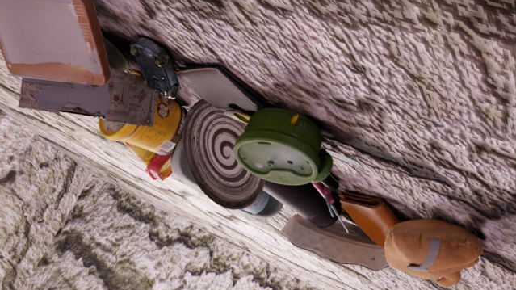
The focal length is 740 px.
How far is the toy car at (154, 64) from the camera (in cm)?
105.2
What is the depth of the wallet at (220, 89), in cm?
101.0
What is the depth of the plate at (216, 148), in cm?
113.2
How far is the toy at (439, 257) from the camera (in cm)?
112.5
